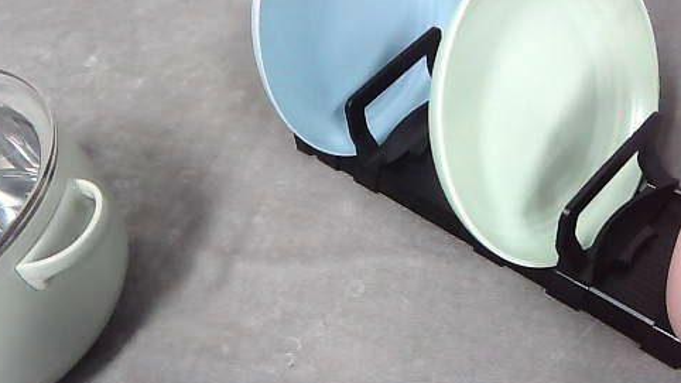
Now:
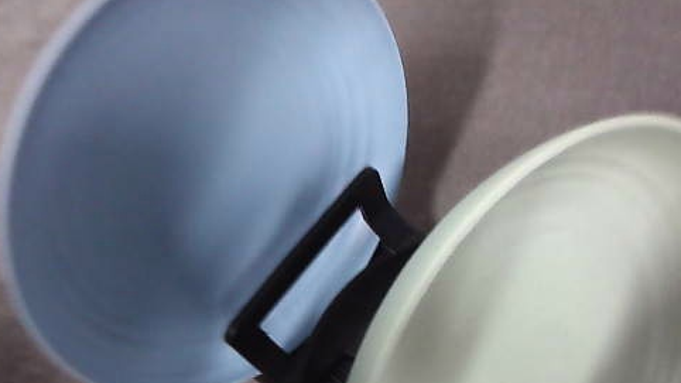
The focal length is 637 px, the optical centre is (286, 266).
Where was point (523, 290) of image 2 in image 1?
[527, 44]
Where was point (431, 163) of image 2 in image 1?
hidden
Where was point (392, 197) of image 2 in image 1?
hidden
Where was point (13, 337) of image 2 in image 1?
[174, 156]
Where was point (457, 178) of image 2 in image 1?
hidden
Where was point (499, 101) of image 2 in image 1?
hidden
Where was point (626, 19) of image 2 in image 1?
out of view
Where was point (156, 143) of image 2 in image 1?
out of view
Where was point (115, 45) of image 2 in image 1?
out of view
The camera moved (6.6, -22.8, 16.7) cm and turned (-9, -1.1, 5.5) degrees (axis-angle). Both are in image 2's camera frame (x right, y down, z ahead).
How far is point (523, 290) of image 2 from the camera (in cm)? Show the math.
Match in image 1: (527, 44)
Lens distortion: small
Without the rotation = (527, 44) rotated by (9, 1.1, -5.5) degrees = (530, -103)
Shift in y = -103 - 290 = -393 px
Pixels from centre = -103 - 266 = -369 px
Depth = (focal length * move down - pixels from centre * move ahead) / shift = (637 * (-22.8) - (-369) * 16.7) / (-393) = (-14523.6 - (-6162.3)) / (-393) = -8361.3 / (-393) = 21.3 cm
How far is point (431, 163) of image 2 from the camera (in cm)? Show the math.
Match in image 1: hidden, so can't triangulate
Depth by eye ~ 37.6 cm
